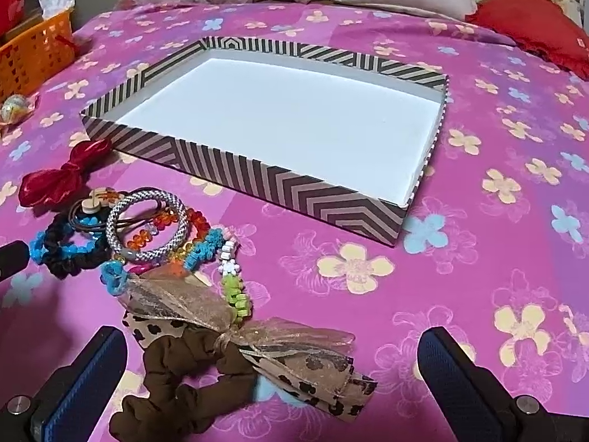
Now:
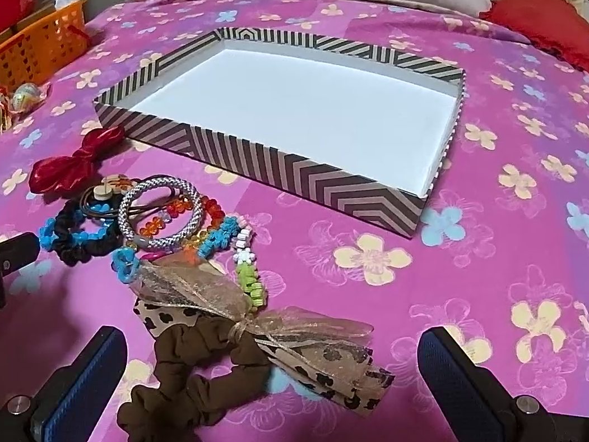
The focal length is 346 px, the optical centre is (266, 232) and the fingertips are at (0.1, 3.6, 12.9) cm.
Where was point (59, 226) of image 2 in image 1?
[49, 239]
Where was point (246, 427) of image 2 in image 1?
[234, 434]
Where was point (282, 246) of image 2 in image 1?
[266, 257]
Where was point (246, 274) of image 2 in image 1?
[231, 285]
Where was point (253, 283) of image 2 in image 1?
[237, 294]
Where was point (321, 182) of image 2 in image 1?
[304, 193]
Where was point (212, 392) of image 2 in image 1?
[200, 401]
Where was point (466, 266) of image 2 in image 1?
[449, 272]
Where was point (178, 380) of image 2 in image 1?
[167, 389]
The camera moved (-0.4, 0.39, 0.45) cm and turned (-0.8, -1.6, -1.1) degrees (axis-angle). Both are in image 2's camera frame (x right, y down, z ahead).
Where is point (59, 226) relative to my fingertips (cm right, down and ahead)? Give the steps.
In image 1: (49, 239)
Lens distortion: too large to triangulate
Estimated depth: about 22.7 cm
Right of the camera: about -15.6 cm
Down from the camera: about -0.4 cm
From the fingertips = (right, down, depth) - fingertips = (-15.6, -0.4, 22.7) - (0.1, 3.6, 12.9) = (-15.7, -4.0, 9.8) cm
Between the fingers? no
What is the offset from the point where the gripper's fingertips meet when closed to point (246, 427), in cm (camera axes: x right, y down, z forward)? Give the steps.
In image 1: (234, 434)
Lens distortion: too large to triangulate
Estimated depth: about 14.8 cm
Right of the camera: about -1.0 cm
Down from the camera: about 9.4 cm
From the fingertips = (right, down, depth) - fingertips = (-1.0, 9.4, 14.8) - (0.1, 3.6, 12.9) = (-1.1, 5.8, 1.9) cm
Between the fingers? no
